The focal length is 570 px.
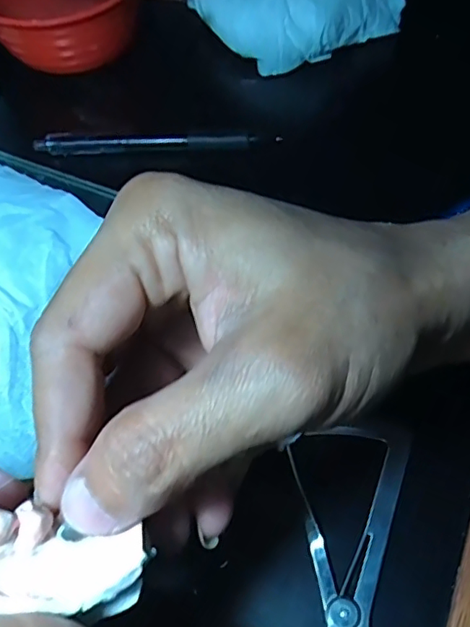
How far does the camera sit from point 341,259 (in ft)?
0.464

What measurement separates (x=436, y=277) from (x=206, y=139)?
227 mm

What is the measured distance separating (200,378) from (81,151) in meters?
0.272

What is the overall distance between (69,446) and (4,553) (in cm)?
2.8

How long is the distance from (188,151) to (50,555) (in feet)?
0.887

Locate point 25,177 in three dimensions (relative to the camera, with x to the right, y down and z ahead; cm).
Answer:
(-11.5, -7.4, 33.4)

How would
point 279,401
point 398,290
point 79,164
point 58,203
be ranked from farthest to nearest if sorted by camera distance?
point 79,164
point 58,203
point 398,290
point 279,401

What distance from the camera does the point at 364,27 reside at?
1.295 ft

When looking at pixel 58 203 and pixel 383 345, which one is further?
pixel 58 203

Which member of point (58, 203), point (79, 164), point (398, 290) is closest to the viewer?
point (398, 290)

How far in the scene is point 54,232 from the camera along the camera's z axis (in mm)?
303

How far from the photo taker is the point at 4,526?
0.408 feet

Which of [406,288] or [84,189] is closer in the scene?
[406,288]

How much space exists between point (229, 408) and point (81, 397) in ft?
0.140

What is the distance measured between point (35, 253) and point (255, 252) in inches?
7.39

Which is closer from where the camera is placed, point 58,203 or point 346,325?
point 346,325

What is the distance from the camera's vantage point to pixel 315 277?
0.446ft

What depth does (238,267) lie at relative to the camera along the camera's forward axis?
13.9 cm

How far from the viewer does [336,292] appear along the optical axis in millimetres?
135

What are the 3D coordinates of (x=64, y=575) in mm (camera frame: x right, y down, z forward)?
(-39, 61, 129)

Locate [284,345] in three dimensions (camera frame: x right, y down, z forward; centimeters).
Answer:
(1.1, 0.7, 12.2)

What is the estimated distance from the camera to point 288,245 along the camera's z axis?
0.458 ft

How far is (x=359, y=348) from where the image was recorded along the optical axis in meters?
0.130
